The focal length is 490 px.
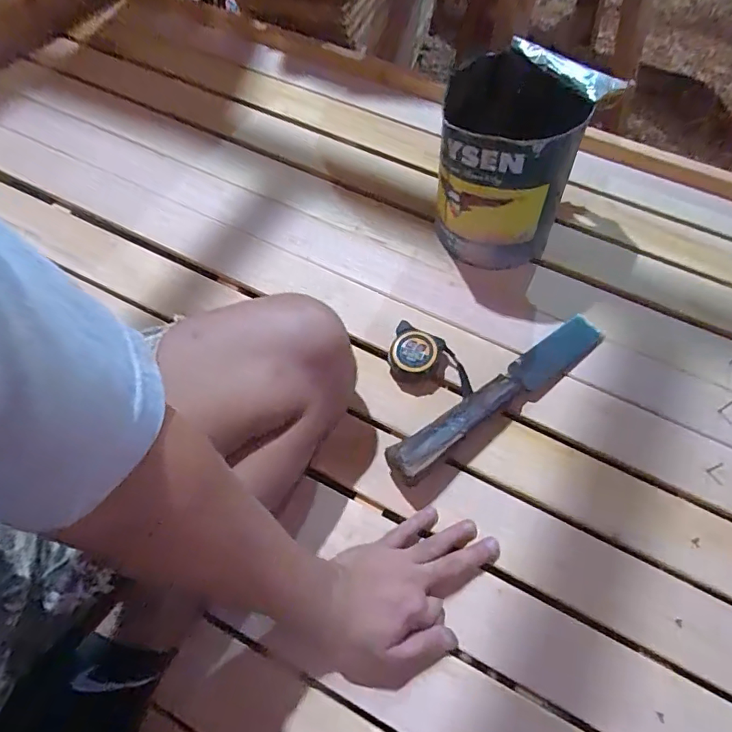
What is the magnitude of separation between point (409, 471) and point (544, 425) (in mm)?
169

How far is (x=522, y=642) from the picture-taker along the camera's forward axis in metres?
0.449

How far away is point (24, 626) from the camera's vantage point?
0.402m

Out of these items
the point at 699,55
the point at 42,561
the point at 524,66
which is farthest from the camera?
the point at 699,55

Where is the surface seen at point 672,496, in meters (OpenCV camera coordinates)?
(0.326, 0.137, 0.483)

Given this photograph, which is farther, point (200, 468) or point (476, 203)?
point (476, 203)

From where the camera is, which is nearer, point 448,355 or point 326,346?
point 326,346

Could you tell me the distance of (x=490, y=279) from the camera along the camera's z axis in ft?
2.046

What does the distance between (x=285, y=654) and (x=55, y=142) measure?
80.3 centimetres

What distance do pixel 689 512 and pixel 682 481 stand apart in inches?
1.25

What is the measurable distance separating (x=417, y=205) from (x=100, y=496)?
0.545m

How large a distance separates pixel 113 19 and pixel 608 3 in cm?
121.9

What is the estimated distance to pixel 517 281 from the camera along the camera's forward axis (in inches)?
24.26

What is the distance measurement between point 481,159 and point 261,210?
355mm

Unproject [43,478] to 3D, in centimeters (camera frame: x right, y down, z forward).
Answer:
(-15.3, 5.4, 26.1)

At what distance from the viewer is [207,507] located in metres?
0.346

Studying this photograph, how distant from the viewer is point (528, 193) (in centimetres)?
50.7

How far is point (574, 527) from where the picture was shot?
0.487 meters

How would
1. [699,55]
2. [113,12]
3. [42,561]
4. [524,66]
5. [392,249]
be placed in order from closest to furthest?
[42,561], [524,66], [392,249], [113,12], [699,55]

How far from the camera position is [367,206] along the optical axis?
707 mm

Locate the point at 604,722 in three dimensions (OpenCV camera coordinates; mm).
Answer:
(211, 309, 413)

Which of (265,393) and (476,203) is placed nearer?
(265,393)

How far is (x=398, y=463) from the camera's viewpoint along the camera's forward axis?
1.613ft
